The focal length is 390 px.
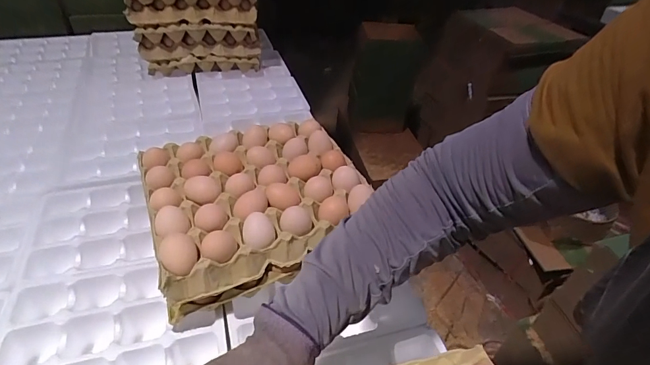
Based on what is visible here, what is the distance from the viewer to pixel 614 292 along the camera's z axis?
23.0 cm

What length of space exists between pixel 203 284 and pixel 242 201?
122mm

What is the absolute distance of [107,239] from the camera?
563 mm

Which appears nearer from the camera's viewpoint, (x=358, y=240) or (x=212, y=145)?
(x=358, y=240)

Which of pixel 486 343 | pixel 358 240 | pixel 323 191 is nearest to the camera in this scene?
pixel 358 240

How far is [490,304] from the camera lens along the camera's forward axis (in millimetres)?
1473

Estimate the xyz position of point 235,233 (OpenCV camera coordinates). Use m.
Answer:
(-0.110, 0.063, 0.473)

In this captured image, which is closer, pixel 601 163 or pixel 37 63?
pixel 601 163

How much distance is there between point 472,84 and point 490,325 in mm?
898

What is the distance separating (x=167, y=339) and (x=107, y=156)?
1.409 ft

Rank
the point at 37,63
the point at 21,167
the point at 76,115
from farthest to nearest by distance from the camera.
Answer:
the point at 37,63 > the point at 76,115 > the point at 21,167

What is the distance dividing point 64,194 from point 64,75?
1.621ft

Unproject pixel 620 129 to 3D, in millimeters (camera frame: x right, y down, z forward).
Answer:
(169, -30, 220)

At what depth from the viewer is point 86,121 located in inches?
32.44

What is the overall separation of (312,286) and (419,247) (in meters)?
0.098

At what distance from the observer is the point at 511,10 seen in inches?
53.54

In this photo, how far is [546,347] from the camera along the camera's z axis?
2.903ft

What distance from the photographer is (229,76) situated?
1.026m

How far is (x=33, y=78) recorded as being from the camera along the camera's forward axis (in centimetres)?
94.8

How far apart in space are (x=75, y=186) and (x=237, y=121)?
334 millimetres

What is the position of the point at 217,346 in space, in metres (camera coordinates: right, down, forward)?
(-0.129, 0.195, 0.460)

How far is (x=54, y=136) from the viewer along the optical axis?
785mm

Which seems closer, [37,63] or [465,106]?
[37,63]
